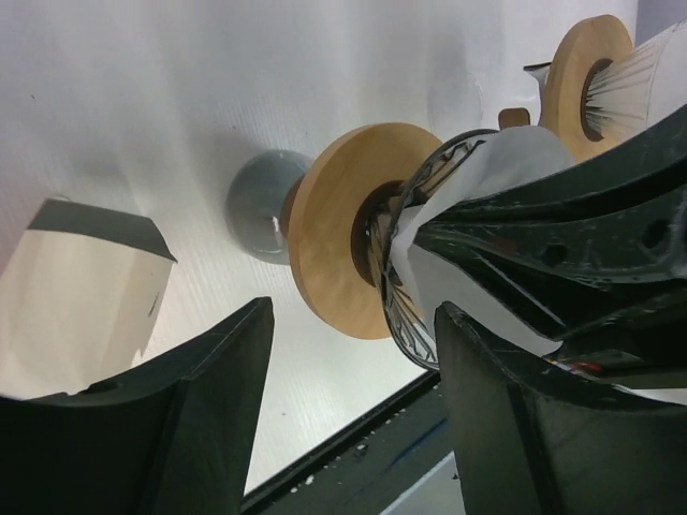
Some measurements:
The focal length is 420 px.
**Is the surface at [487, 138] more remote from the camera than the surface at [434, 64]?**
no

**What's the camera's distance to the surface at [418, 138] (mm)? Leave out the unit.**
223

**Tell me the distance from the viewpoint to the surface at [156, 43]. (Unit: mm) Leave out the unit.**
265

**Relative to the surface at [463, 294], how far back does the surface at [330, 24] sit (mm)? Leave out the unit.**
160

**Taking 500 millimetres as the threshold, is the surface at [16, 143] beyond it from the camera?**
no

